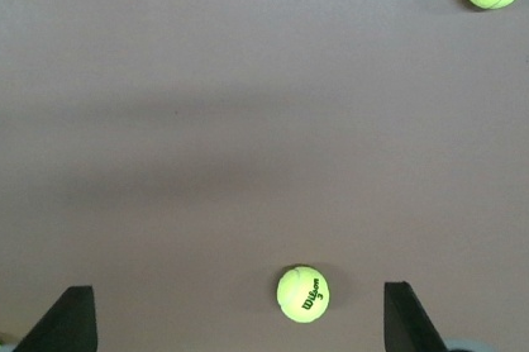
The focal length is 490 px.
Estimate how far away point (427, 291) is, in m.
0.671
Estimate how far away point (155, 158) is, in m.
0.645
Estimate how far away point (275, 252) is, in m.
0.666
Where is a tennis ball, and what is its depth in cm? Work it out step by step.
Position in the image: (303, 294)
Edges: (303, 266), (303, 323)
Span in the image = 323 − 266 = 57 px
Actual span ≈ 7.0 cm
Distance = focal length × actual span ÷ span in the image = 490 × 7.0 ÷ 57 = 60.2 cm
